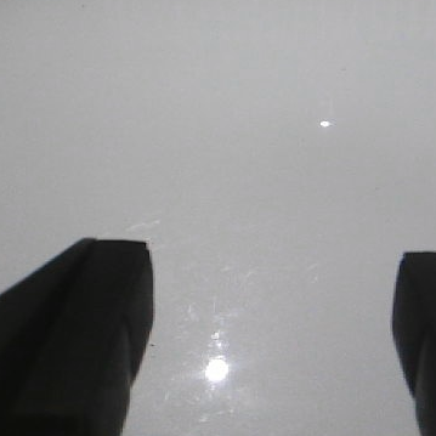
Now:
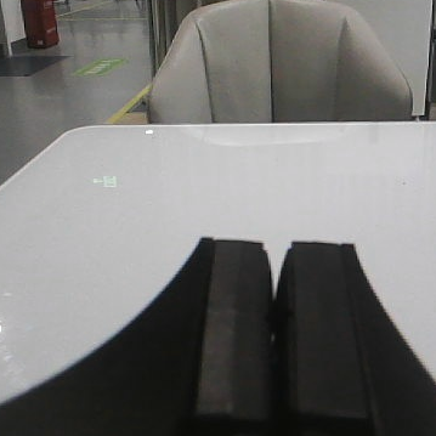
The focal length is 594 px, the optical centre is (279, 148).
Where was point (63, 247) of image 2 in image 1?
[3, 157]
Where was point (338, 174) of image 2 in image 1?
[278, 56]
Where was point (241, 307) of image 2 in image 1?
on the gripper
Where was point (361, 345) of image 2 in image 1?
on the gripper
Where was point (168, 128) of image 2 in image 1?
out of view
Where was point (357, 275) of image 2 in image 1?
on the gripper
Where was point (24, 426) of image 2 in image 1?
on the gripper
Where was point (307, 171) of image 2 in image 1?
[248, 53]
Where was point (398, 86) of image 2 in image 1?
out of view
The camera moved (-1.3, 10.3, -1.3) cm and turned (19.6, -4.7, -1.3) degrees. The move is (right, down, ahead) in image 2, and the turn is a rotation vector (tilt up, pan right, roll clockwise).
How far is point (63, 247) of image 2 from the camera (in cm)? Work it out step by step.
Match in image 1: (3, 157)
Lens distortion: small
Corrected for the turn = (3, 157) rotated by (-19.6, 4.7, 1.3) degrees = (43, 359)
Disparity in y = 359 − 247 = 112 px
Pixels from centre = 359 − 148 = 211 px
Depth = (focal length × move down − pixels from centre × move ahead) ÷ disparity = (594 × 10.3 − 211 × (-1.3)) ÷ 112 = (6118.2 − (-274.3)) ÷ 112 = 6392.5 ÷ 112 = 57.1 cm
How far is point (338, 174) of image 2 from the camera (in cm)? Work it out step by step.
Match in image 1: (278, 56)
Lens distortion: small
Corrected for the turn = (278, 56) rotated by (-19.6, 4.7, 1.3) degrees = (327, 262)
Disparity in y = 262 − 174 = 88 px
Pixels from centre = 262 − 148 = 114 px
Depth = (focal length × move down − pixels from centre × move ahead) ÷ disparity = (594 × 10.3 − 114 × (-1.3)) ÷ 88 = (6118.2 − (-148.2)) ÷ 88 = 6266.4 ÷ 88 = 71.2 cm
